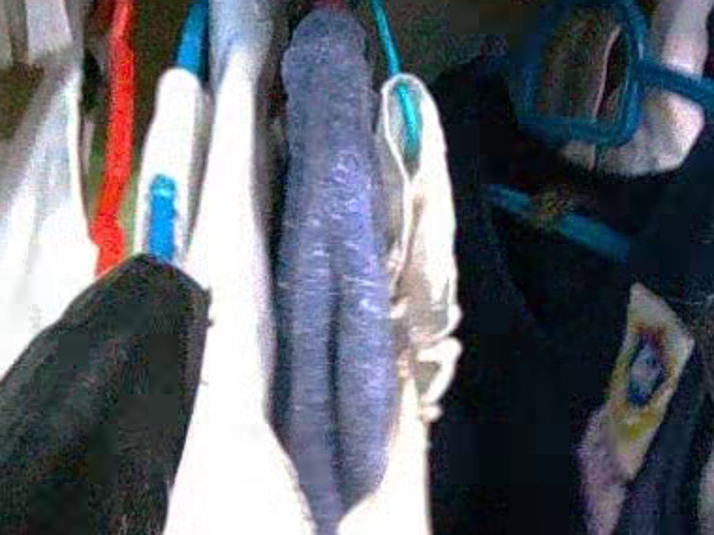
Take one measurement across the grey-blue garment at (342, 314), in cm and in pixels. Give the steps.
Real size ≈ 2.8 cm
Edge pixels: (274, 314), (389, 315)
Size in the image = √((389 - 274)² + (315 - 314)²) = 115 px
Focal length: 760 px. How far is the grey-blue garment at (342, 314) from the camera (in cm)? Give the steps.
Depth = focal length · real size / size in the image = 760 · 2.8 / 115 = 18.5 cm
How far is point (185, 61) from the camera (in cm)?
24.0
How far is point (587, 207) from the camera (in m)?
0.33
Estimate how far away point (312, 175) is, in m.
0.19
